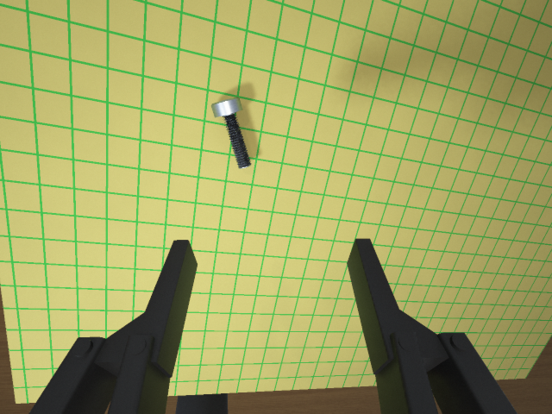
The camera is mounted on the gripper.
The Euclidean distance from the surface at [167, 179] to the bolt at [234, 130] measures 2.8 in.
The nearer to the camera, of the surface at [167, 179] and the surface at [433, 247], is the surface at [167, 179].
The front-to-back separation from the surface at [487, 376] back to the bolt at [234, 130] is 5.6 in.
